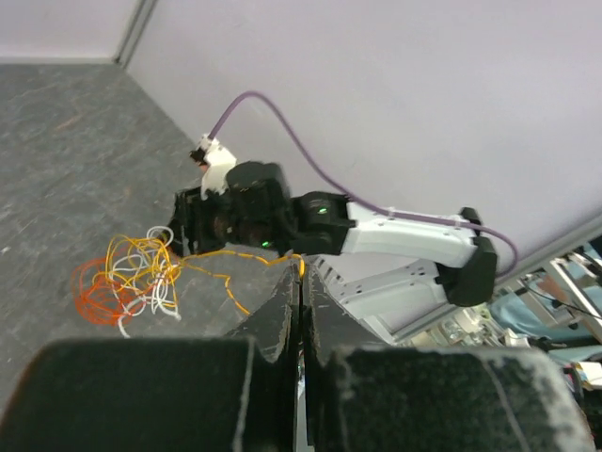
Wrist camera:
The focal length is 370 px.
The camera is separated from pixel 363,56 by 0.743 m.
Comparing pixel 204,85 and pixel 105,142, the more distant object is pixel 204,85.
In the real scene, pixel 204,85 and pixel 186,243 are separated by 0.534 m, point to point.
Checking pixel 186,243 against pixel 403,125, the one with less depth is pixel 186,243.
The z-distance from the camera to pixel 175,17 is 0.860 m.
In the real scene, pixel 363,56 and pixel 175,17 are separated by 0.464 m, point to point.
